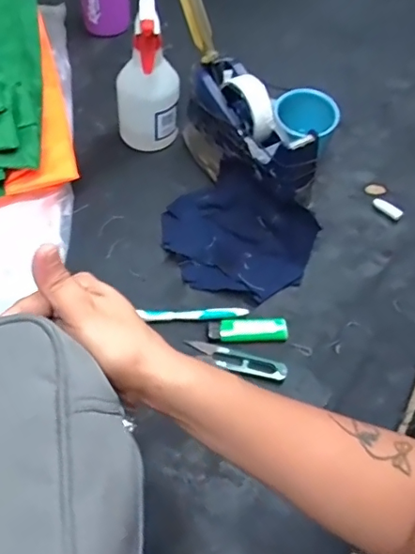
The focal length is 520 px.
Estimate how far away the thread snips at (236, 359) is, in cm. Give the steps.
Edge pixels: (187, 344), (287, 372)
Physical size ≈ 10.4 cm
Size in pixels = √((287 − 187)² + (372 − 344)²) = 104 px
Distance from the camera = focal length × physical size ÷ size in pixels = 520 × 10.4 ÷ 104 = 52.0 cm
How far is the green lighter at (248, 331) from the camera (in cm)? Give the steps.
Edge pixels: (207, 331), (288, 329)
Physical size ≈ 8.3 cm
Size in pixels = √((288 − 207)² + (331 − 329)²) = 81 px
Distance from the camera = focal length × physical size ÷ size in pixels = 520 × 8.3 ÷ 81 = 53.3 cm
